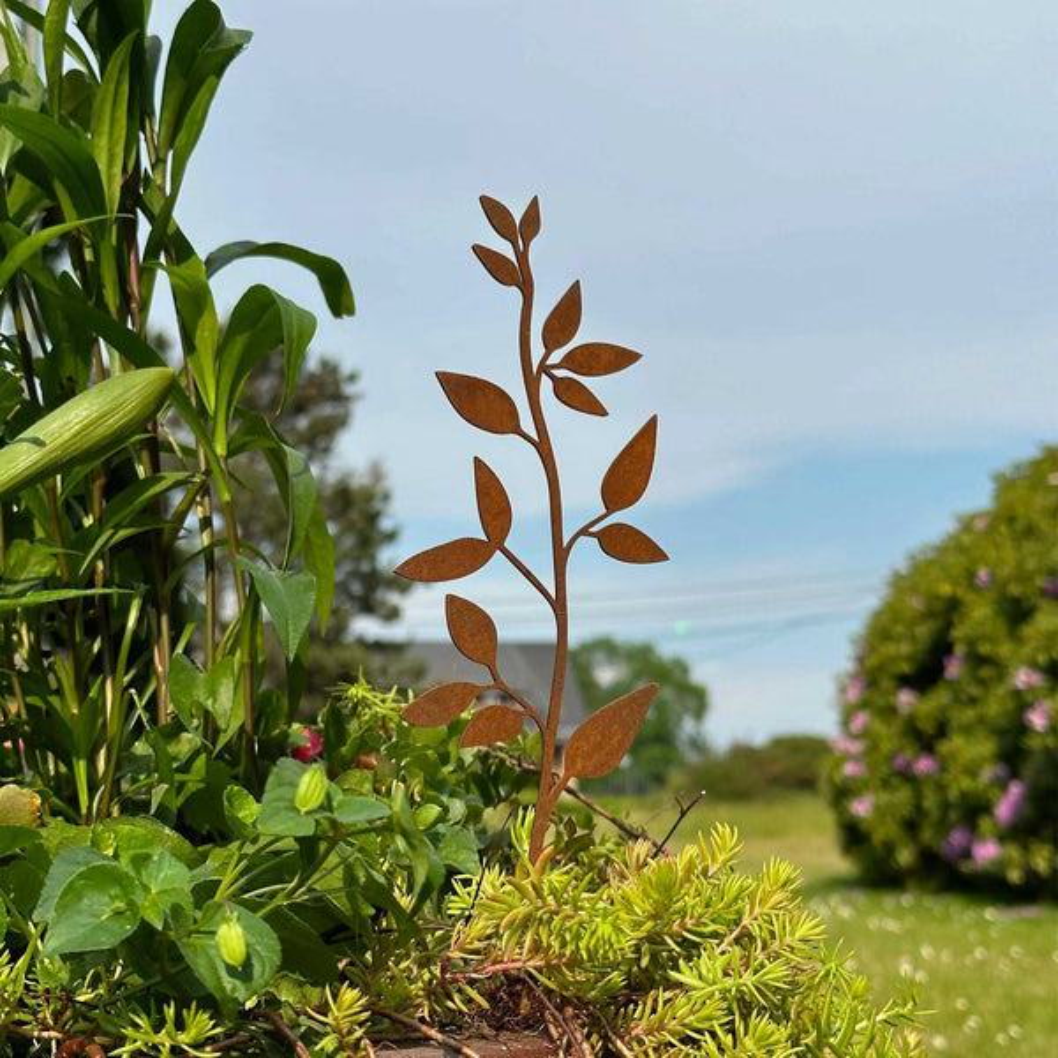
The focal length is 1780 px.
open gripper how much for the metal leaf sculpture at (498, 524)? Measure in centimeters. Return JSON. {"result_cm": 12}
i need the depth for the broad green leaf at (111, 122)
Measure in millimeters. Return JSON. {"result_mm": 851}
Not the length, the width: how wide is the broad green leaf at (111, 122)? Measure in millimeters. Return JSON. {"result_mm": 17}
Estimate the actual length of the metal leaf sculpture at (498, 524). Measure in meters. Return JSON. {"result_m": 0.28}
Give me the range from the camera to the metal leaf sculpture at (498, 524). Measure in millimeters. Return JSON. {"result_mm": 765}
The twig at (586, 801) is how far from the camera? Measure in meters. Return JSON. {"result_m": 0.87}
